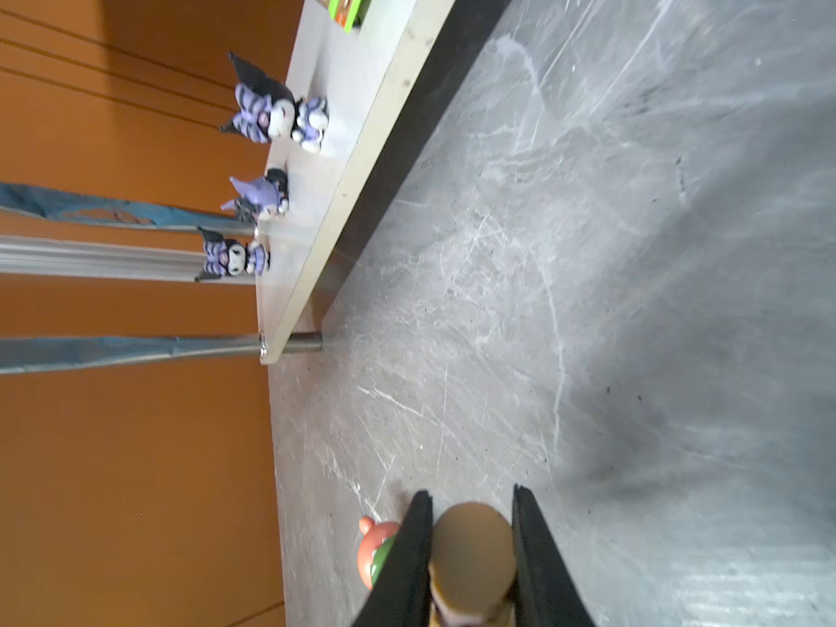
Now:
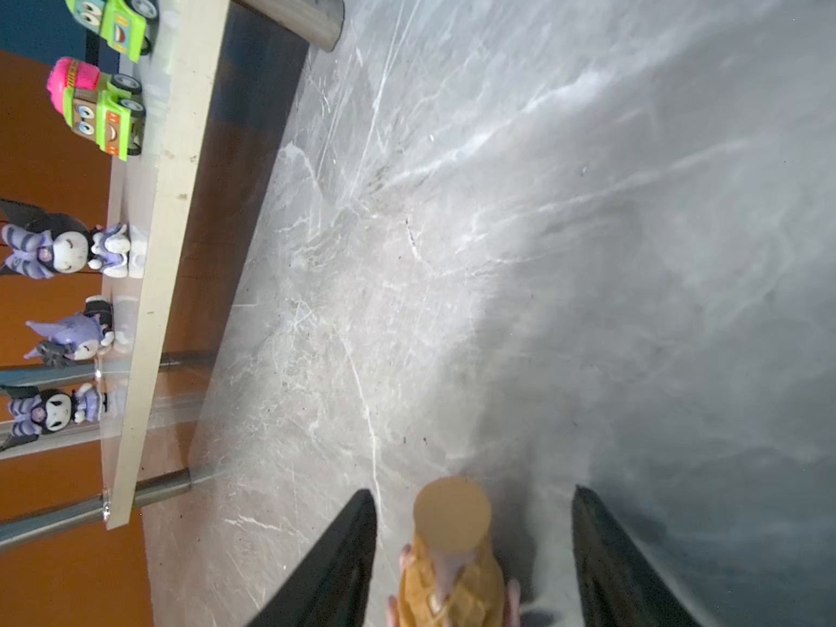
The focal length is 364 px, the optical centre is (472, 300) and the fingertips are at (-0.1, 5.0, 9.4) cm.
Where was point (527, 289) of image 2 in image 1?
out of view
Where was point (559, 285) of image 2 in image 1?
out of view
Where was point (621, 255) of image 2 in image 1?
out of view
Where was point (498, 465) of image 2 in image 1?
[747, 455]
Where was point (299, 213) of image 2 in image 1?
[504, 120]
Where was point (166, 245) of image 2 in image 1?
[376, 132]
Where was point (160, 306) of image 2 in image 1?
[352, 190]
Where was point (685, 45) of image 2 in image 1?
out of view
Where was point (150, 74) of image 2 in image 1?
out of view
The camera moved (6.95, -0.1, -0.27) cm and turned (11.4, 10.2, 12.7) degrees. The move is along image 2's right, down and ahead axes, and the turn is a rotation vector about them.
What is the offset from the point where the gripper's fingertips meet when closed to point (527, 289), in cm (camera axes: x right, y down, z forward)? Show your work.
Same point in image 1: out of view, so can't triangulate
Depth by eye ≈ 11.7 cm
Right of the camera = (x - centre x) * depth / focal length = (527 - 472) * 11.7 / 364 = 1.8 cm
Down from the camera = (y - centre y) * depth / focal length = (289 - 300) * 11.7 / 364 = -0.4 cm
Offset = (right, down, depth) - fingertips = (1.8, -0.4, 11.7) - (-0.1, 5.0, 9.4) = (1.9, -5.4, 2.3) cm
Between the fingers? no
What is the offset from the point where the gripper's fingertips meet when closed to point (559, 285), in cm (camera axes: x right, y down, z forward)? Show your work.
Same point in image 1: out of view, so can't triangulate
Depth by eye ≈ 10.9 cm
Right of the camera = (x - centre x) * depth / focal length = (559 - 472) * 10.9 / 364 = 2.6 cm
Down from the camera = (y - centre y) * depth / focal length = (285 - 300) * 10.9 / 364 = -0.4 cm
Offset = (right, down, depth) - fingertips = (2.6, -0.4, 10.9) - (-0.1, 5.0, 9.4) = (2.7, -5.4, 1.5) cm
Between the fingers? no
